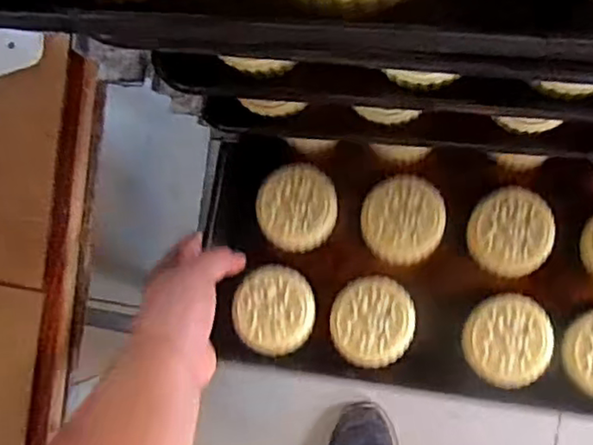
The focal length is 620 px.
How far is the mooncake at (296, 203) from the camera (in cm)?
54.8
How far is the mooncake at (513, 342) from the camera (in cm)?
51.3
